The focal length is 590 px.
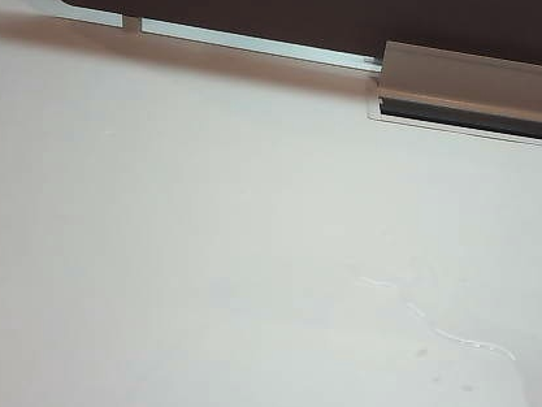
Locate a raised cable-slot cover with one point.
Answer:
(528,95)

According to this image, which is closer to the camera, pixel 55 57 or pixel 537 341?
pixel 537 341

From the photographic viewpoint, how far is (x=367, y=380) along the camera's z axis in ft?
1.060

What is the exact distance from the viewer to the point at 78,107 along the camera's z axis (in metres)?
0.570

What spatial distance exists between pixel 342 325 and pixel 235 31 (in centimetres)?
49.2

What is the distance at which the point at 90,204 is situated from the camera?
17.26 inches

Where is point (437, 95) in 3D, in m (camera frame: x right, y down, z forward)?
(0.204, -0.133, 0.709)

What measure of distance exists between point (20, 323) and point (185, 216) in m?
0.137

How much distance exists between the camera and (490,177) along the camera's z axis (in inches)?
21.47

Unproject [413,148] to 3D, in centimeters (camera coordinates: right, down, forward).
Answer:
(14.3, -5.5, 58.0)

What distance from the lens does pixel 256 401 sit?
30.5 cm

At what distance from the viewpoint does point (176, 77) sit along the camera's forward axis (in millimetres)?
662

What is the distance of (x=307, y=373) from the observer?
0.323 meters

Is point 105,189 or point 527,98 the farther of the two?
point 527,98

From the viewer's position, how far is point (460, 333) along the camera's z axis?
0.360 meters

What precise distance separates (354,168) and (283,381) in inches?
10.13

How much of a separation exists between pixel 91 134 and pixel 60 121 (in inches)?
1.43

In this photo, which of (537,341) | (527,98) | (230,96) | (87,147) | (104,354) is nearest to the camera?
(104,354)
